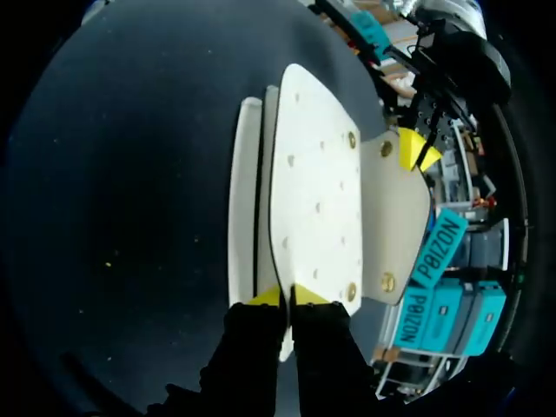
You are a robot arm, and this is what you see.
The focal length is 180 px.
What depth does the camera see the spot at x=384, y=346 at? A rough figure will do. Approx. 70 cm.
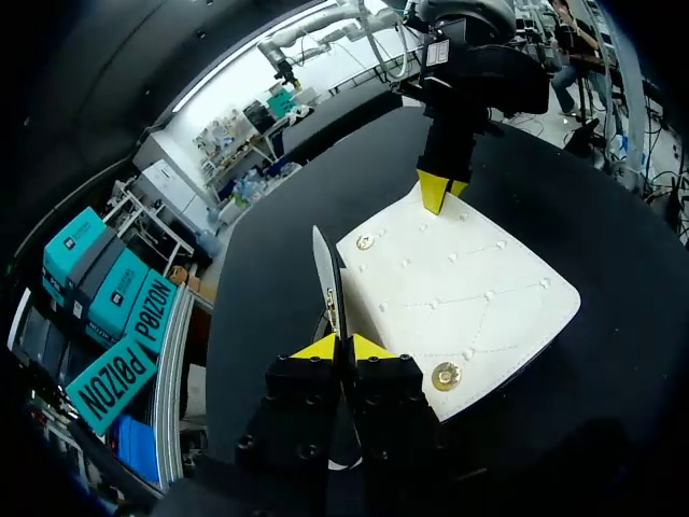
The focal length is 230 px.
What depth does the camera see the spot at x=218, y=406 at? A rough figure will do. Approx. 26 cm.
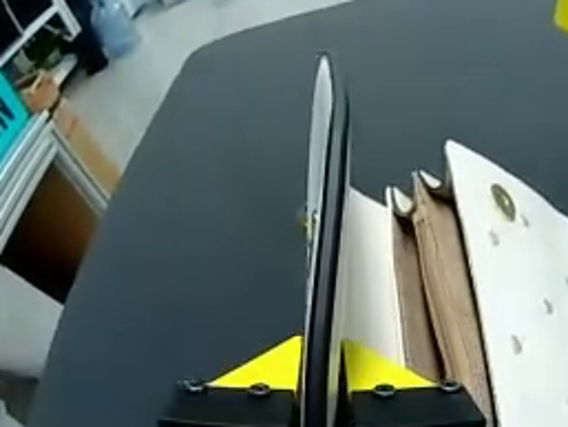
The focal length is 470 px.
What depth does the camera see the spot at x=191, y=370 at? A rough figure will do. Approx. 34 cm.
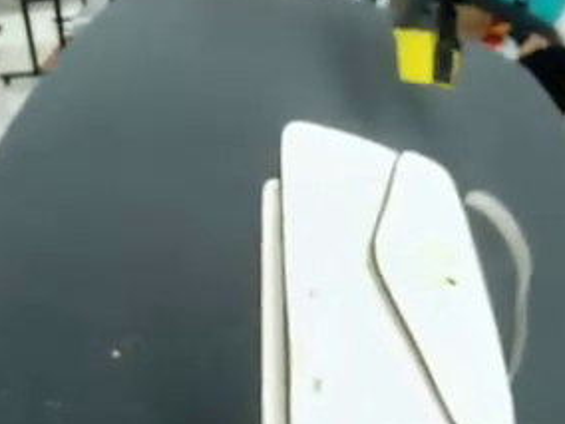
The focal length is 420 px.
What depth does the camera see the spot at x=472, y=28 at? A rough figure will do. Approx. 262 cm.
